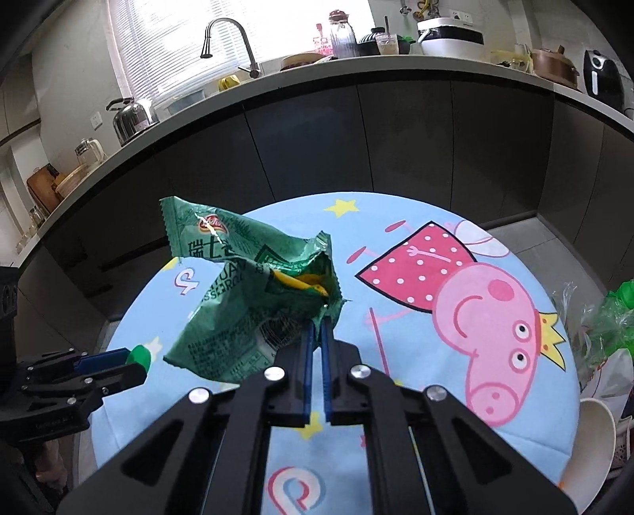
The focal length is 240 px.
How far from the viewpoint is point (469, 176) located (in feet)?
2.605

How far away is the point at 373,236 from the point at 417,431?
244mm

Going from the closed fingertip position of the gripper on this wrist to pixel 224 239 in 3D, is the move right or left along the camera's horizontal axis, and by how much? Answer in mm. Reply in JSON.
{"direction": "left", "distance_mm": 43}

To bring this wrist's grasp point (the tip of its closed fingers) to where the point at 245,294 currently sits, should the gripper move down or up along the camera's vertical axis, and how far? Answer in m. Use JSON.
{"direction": "up", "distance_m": 0.024}

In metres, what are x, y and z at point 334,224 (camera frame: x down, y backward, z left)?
(-0.053, -0.320, -0.021)

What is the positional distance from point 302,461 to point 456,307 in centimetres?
18.0

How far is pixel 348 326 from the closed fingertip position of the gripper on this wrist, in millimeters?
85

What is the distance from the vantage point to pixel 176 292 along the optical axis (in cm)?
30.0

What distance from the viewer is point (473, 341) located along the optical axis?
0.164 metres

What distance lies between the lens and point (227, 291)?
0.092 metres

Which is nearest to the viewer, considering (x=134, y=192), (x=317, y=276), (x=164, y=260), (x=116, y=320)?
(x=317, y=276)

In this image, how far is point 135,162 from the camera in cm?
61.2

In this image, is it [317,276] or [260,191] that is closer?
[317,276]

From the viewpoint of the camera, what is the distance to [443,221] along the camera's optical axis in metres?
0.275

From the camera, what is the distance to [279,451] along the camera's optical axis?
0.460 ft

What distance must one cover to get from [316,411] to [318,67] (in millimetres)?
754

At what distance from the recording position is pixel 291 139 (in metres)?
0.665

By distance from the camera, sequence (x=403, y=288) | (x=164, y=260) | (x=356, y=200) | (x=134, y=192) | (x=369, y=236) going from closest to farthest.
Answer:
(x=403, y=288) → (x=369, y=236) → (x=356, y=200) → (x=134, y=192) → (x=164, y=260)

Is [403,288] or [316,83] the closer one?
[403,288]

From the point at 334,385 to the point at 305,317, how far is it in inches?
1.79

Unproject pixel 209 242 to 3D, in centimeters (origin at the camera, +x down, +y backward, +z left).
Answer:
(-1.0, -10.1, 4.9)

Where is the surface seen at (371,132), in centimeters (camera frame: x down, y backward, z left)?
(-41.3, -67.1, -16.4)

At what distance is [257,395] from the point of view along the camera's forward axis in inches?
2.64

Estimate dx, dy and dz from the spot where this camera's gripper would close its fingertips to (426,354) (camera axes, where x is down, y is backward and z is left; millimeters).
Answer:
(35, -41, -85)

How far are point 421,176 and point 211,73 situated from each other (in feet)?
3.707

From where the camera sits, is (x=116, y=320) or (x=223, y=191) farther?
(x=116, y=320)

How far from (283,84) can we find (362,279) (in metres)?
0.620
